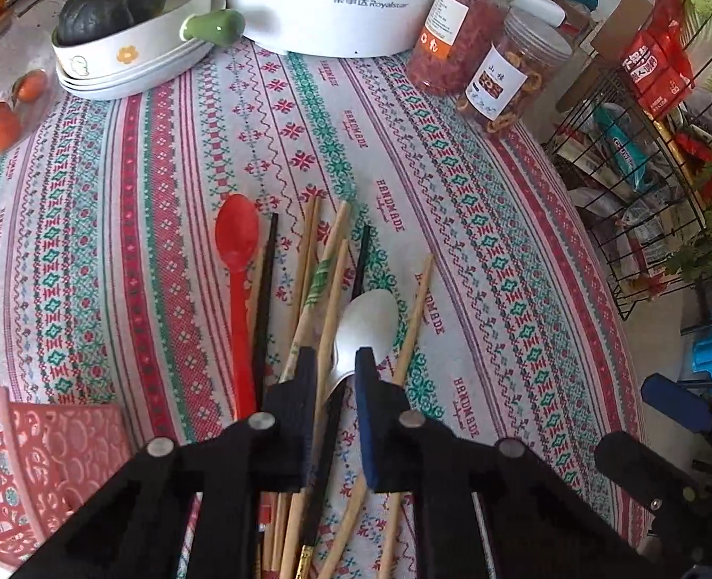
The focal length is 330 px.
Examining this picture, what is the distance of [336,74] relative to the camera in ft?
0.80

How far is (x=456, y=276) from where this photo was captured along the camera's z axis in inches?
8.29

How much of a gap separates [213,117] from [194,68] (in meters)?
0.08

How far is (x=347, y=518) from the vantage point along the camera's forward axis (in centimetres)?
15.1

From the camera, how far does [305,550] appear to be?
137 mm

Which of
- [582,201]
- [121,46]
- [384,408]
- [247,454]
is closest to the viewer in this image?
[247,454]

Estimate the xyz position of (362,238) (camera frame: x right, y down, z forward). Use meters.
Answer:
(0.004, -0.031, 0.203)

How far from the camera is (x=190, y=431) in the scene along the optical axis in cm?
14.9

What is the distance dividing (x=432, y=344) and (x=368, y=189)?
0.360 ft

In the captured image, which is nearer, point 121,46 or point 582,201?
point 121,46

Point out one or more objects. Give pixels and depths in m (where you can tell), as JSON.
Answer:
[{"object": "wire rack", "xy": [670, 154]}, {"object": "pink perforated basket", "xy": [19, 464]}, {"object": "red spoon", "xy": [238, 239], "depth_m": 0.180}, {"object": "squash", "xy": [110, 5]}, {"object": "white spoon", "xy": [366, 330], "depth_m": 0.170}]

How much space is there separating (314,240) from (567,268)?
0.21m

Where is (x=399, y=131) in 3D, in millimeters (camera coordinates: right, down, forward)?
(35, -123, 236)

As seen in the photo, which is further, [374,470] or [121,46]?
[121,46]

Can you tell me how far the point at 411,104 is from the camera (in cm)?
25.1

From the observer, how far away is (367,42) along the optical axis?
22.3 cm

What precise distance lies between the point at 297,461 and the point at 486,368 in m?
0.16

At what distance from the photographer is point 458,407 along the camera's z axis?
0.606ft
